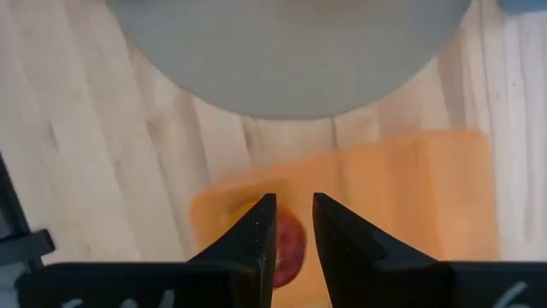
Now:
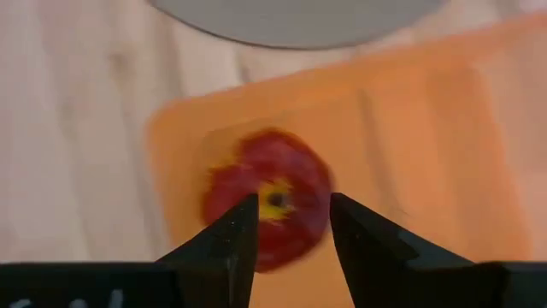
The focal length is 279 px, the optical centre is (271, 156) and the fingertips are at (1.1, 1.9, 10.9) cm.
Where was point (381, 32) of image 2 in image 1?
[349, 107]
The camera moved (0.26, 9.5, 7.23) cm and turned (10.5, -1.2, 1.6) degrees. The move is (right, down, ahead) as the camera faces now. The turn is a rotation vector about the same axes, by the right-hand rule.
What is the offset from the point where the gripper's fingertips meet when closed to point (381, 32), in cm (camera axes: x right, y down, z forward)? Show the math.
In image 1: (349, 107)
Lens distortion: small
With the camera's turn undone = (349, 107) rotated by (-10.5, 1.2, -1.6) degrees = (353, 156)
Shift in y = 156 - 32 = 124 px
Pixels from centre = 156 - 156 = 0 px
Depth = (focal length × move down - pixels from centre × move ahead) / shift = (279 × 9.5 - 0 × 7.23) / 124 = (2650.5 - 0) / 124 = 2650.5 / 124 = 21.4 cm
Right of the camera = (x - centre x) × depth / focal length = (381 - 271) × 21.4 / 279 = 8.4 cm
Down from the camera = (y - centre y) × depth / focal length = (32 - 156) × 21.4 / 279 = -9.5 cm
From the fingertips = (right, down, depth) - fingertips = (8.4, -9.5, 21.4) - (1.1, 1.9, 10.9) = (7.3, -11.4, 10.5) cm
Would the fingertips close on that exact spot? no
